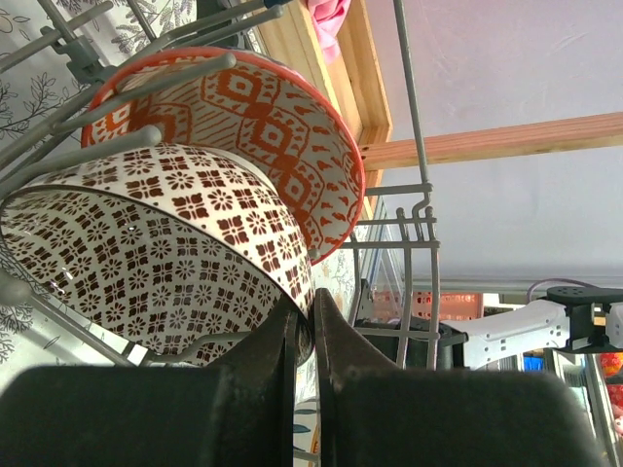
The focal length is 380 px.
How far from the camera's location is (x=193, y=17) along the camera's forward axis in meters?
0.276

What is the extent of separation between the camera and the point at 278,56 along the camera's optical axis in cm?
36.1

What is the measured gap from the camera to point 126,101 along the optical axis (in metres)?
0.140

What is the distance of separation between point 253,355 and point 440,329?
478mm

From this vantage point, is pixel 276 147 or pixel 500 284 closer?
pixel 276 147

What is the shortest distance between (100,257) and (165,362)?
57 mm

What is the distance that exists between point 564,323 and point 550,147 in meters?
0.250

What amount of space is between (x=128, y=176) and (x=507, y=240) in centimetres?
79.5

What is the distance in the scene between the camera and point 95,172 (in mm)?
108

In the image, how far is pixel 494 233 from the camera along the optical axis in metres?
0.760

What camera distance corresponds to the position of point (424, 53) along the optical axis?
55.0cm

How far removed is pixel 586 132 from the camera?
438 millimetres

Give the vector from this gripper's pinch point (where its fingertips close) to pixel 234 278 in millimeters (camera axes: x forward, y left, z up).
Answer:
(31, 34, -1)

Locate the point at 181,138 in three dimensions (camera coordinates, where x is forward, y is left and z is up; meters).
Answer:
(0.185, 0.065, 0.049)

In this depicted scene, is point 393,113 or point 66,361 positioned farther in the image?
point 393,113

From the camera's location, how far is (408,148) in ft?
1.730

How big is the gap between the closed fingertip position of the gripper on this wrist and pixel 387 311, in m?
0.586

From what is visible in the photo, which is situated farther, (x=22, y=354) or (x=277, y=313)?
(x=22, y=354)

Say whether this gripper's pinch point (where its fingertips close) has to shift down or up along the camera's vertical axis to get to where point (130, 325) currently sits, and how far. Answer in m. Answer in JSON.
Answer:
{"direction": "down", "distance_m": 0.023}

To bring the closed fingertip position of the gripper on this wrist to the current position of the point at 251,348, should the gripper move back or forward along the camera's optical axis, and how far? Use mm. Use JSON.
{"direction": "back", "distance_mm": 68}

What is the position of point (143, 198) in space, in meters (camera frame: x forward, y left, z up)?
(0.098, 0.044, 0.010)

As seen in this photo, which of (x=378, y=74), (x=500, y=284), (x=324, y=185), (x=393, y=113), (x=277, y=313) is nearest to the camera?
(x=277, y=313)

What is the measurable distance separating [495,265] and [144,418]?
891 mm

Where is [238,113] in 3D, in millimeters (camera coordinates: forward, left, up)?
(175, 35, 58)

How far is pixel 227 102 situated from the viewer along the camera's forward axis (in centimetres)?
17.1

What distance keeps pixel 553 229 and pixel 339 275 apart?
463mm

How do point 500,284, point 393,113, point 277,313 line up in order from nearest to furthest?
point 277,313
point 393,113
point 500,284
